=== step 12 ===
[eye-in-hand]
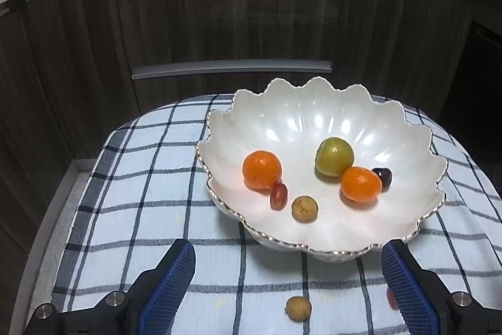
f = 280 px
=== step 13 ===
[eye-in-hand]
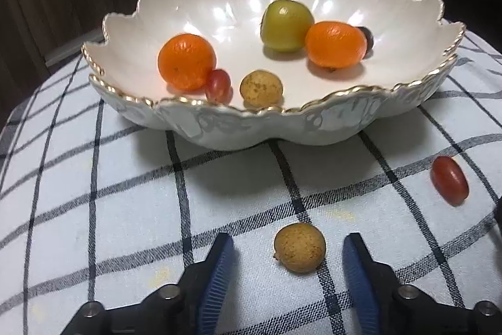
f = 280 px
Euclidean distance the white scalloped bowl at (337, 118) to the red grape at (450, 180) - 8.1cm.
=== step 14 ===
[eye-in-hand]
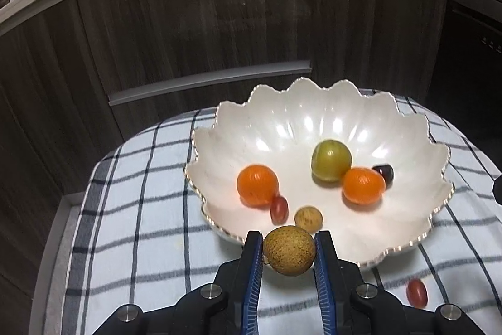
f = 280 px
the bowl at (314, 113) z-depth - 38.6cm.
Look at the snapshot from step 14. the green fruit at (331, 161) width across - 4.5cm.
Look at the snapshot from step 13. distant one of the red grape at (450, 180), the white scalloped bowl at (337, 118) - The red grape.
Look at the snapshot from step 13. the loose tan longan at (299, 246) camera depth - 11.2cm.
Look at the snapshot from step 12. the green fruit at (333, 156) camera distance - 31.4cm.
